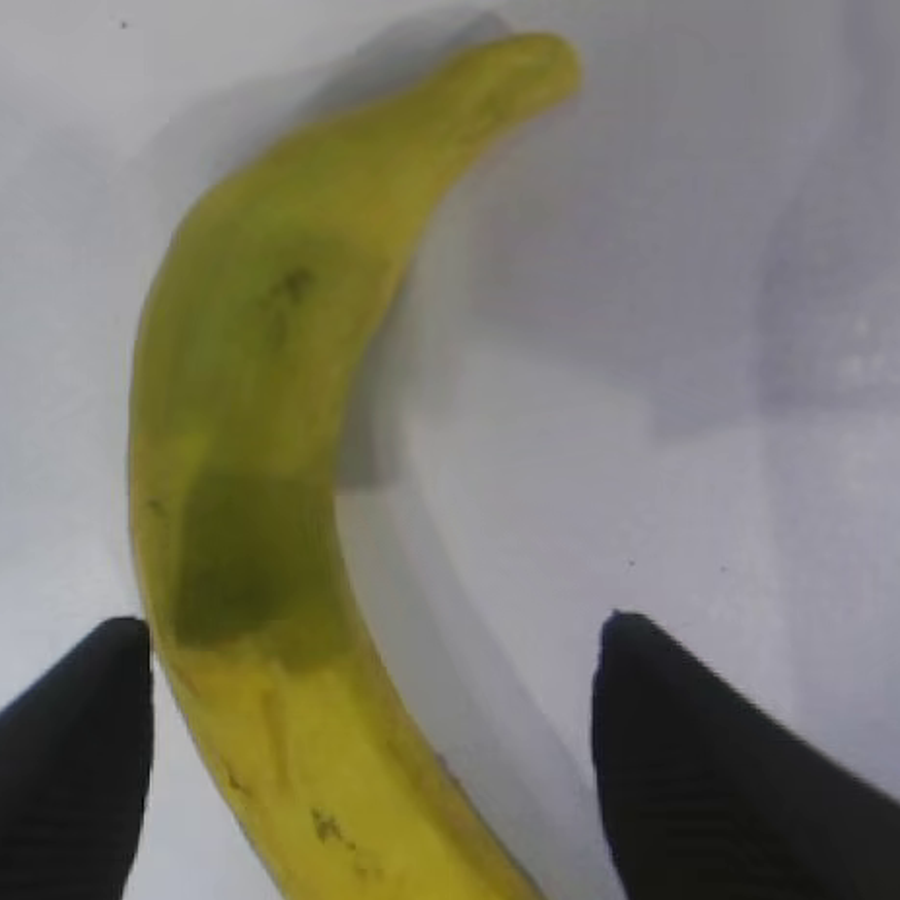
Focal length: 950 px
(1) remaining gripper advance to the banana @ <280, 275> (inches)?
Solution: 1 in
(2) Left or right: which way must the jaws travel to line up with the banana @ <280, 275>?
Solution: Left
